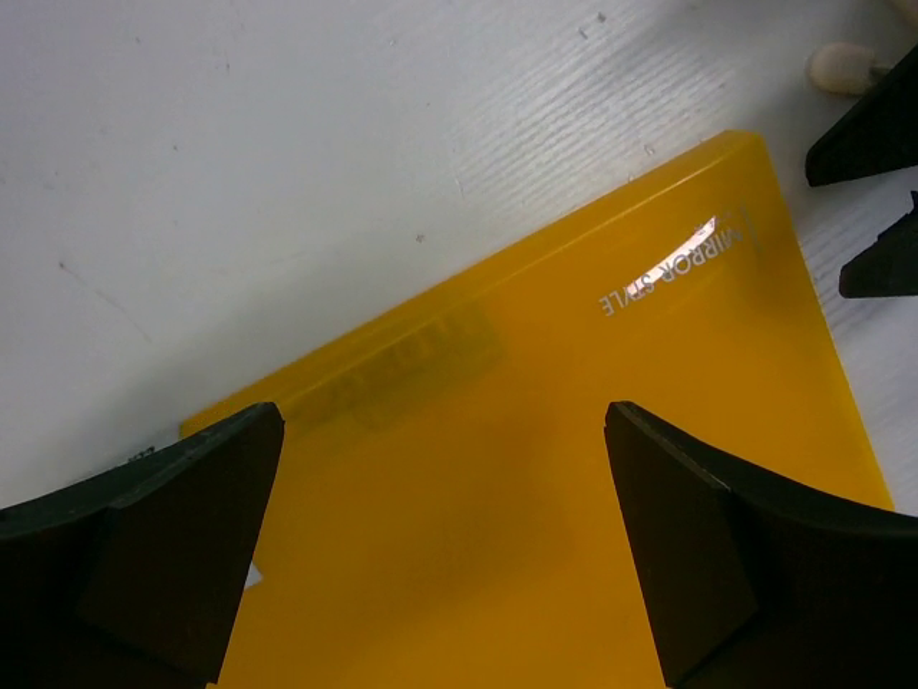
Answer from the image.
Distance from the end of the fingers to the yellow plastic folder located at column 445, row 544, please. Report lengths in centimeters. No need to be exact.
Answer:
9 cm
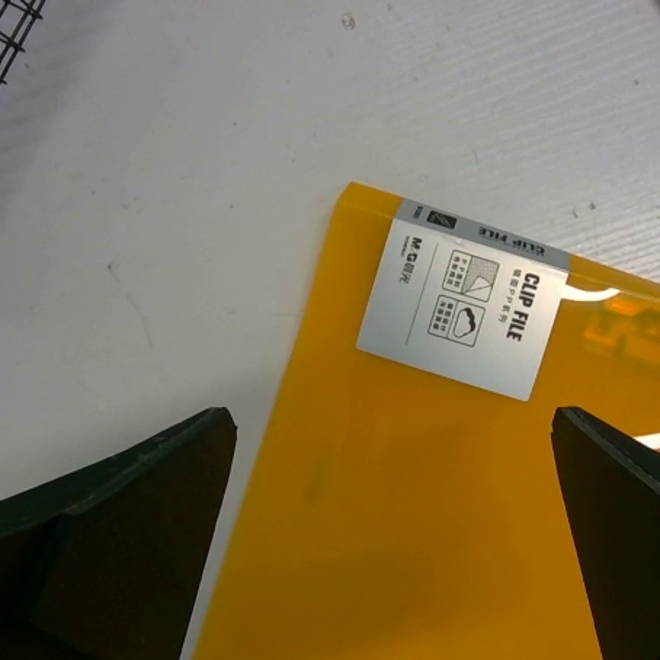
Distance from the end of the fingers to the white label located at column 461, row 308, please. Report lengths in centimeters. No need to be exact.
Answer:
8 cm
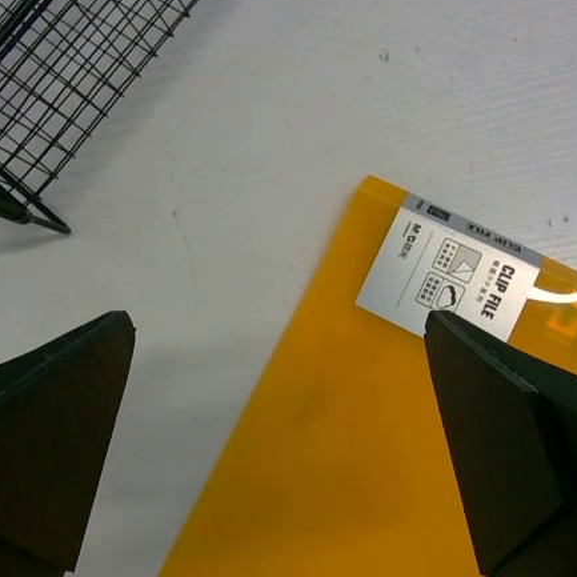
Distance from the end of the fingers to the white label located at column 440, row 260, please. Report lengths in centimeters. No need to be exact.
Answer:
12 cm
